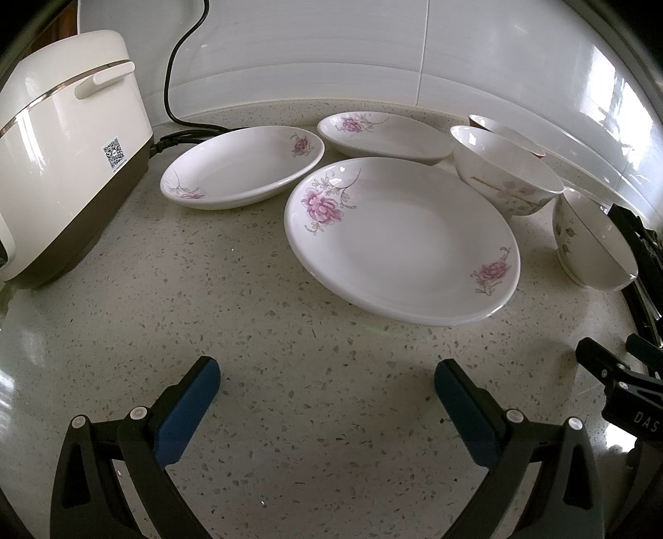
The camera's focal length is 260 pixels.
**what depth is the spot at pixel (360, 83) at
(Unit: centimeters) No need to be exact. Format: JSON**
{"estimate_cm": 26}

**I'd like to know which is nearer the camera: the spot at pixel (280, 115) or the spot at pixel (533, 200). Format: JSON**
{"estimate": "spot at pixel (533, 200)"}

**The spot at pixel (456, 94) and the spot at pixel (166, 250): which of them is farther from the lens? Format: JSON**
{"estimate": "spot at pixel (456, 94)"}

